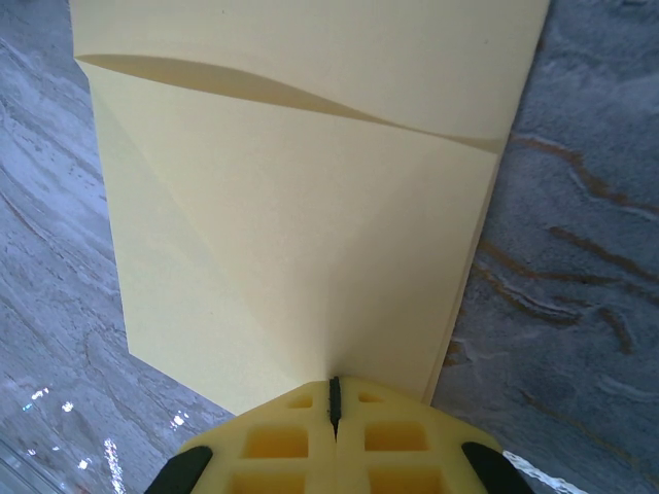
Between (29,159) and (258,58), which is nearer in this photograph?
(258,58)

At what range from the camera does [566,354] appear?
66 millimetres

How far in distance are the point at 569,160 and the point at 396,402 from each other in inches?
2.02

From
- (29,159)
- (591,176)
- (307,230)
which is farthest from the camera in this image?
(29,159)

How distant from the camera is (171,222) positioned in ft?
0.330

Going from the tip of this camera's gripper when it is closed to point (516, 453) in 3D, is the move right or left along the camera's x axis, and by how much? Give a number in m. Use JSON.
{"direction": "right", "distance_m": 0.035}

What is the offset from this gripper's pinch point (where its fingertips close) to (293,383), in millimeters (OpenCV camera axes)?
(-10, -1, 7)

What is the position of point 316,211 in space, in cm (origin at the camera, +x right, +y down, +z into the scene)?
(-0.3, -0.7, 7.8)

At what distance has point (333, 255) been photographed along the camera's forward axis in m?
0.080

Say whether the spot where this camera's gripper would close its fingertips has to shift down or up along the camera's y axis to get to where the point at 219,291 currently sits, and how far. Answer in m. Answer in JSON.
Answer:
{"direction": "up", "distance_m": 0.024}

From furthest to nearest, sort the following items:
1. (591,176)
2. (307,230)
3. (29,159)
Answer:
(29,159) > (307,230) > (591,176)

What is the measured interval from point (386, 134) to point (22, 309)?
6.88 inches

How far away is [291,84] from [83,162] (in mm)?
71

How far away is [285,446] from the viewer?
0.235 ft

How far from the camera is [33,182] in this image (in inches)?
4.91

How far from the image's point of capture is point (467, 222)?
66mm

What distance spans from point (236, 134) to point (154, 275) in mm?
53

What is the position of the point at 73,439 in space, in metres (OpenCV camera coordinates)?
(-0.125, 0.094, 0.194)

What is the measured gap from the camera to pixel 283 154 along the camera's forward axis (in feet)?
0.253

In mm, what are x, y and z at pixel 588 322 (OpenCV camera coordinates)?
(41, 12, 63)

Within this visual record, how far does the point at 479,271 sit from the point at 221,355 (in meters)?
0.074

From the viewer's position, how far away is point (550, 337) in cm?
6.6

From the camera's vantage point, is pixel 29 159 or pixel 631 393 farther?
pixel 29 159

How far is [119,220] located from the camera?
0.110 meters

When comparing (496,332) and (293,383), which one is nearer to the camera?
(496,332)

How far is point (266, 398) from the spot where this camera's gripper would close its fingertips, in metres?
0.025

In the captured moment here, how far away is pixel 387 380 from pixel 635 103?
64mm
